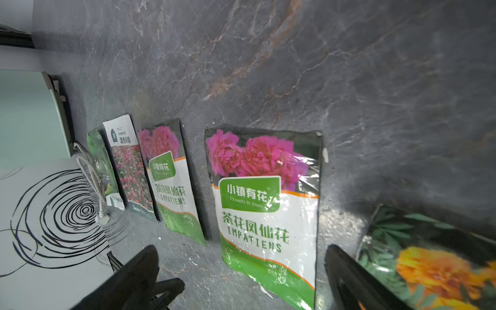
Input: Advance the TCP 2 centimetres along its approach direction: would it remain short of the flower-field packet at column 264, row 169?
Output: yes
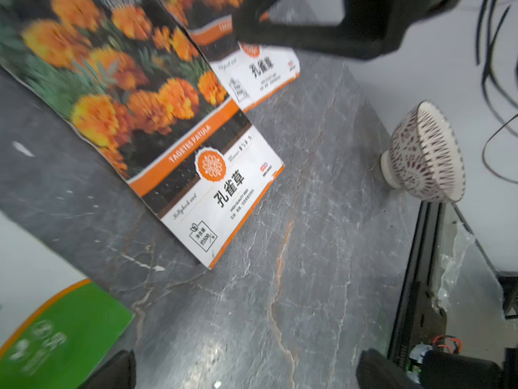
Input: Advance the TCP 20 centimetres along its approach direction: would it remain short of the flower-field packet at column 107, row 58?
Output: no
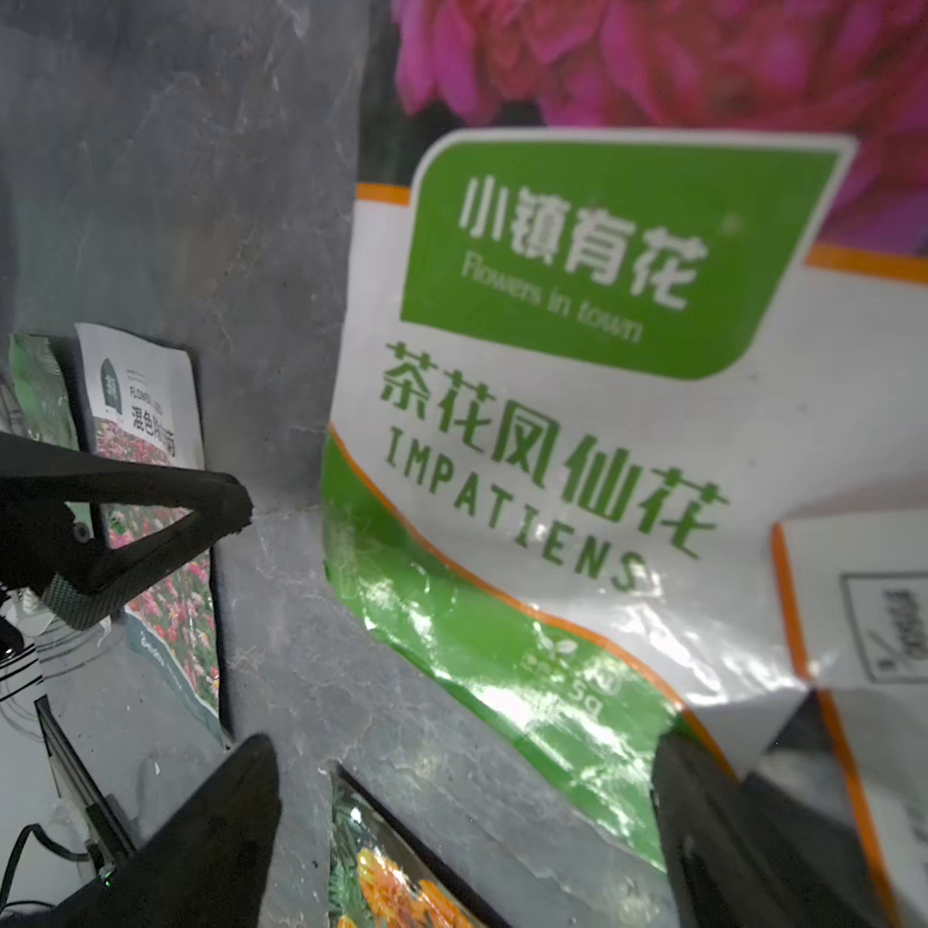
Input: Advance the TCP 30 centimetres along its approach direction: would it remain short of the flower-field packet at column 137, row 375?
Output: no
